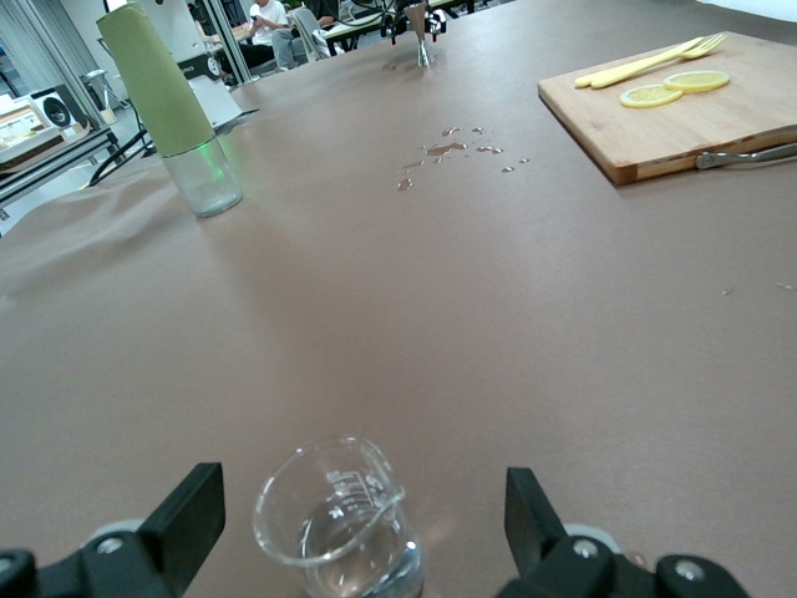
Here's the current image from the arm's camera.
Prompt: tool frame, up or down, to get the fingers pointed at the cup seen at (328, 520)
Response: Down.

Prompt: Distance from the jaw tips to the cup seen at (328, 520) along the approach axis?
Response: 3.9cm.

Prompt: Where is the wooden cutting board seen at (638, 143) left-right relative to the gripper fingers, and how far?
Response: 21.5cm right.

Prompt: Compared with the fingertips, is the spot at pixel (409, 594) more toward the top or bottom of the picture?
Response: Bottom.

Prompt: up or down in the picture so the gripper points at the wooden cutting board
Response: Up.

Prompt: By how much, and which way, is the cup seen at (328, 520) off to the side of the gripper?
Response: 2.0cm left.

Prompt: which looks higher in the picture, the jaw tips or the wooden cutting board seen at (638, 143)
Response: The wooden cutting board seen at (638, 143).

